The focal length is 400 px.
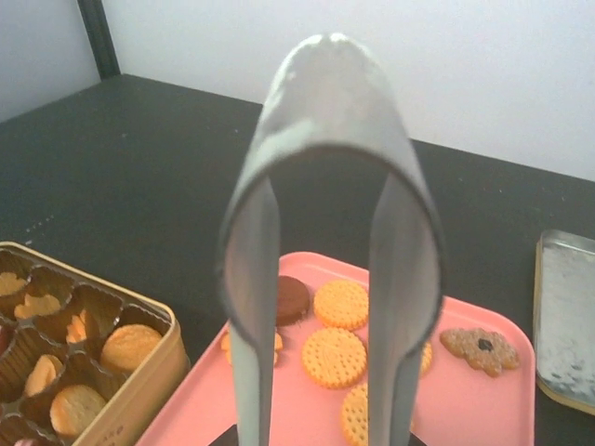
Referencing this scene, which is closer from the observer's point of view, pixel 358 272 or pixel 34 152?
pixel 358 272

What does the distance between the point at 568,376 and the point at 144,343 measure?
0.303 m

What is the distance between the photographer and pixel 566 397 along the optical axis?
0.272 meters

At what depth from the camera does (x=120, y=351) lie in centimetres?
26.7

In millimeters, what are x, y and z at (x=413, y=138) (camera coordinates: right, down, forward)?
(178, -129, 611)

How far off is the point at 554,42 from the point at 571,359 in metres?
0.369

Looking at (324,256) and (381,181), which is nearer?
(324,256)

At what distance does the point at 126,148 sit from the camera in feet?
1.803

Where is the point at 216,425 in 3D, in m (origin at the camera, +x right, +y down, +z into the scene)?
(-0.052, 0.130, 0.258)

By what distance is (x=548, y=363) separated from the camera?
0.293 metres

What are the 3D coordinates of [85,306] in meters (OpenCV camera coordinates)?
(-0.150, 0.059, 0.290)

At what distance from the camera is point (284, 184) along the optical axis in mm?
483

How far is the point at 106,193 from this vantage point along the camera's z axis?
46.6 cm

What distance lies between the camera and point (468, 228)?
42.3 cm

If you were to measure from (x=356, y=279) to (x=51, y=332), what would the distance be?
0.772 feet

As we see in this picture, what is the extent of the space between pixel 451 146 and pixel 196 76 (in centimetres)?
46.1

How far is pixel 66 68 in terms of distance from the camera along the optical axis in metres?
0.747

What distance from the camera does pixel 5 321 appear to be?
0.272 metres

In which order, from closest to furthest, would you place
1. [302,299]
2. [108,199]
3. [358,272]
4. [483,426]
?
[483,426] → [302,299] → [358,272] → [108,199]

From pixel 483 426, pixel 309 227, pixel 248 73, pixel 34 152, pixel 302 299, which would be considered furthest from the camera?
pixel 248 73

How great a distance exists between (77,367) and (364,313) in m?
0.202

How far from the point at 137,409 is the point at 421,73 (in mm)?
518

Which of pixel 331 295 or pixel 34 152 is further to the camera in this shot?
pixel 34 152
